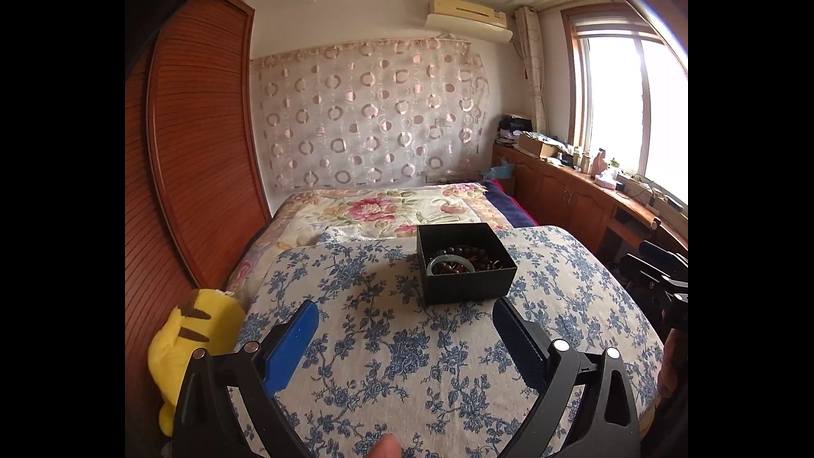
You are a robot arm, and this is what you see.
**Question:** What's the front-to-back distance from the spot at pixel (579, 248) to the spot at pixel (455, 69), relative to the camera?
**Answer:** by 1199 mm

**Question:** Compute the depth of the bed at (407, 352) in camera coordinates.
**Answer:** Somewhere near 231 mm.

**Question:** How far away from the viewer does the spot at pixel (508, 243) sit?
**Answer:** Close to 412 mm.

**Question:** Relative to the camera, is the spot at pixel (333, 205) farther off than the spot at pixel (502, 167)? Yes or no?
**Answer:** no

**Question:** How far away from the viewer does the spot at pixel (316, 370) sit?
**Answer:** Estimated at 205 mm.

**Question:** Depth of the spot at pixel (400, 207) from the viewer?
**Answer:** Maybe 1234 mm.

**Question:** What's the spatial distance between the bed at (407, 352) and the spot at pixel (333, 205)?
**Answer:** 1190 mm

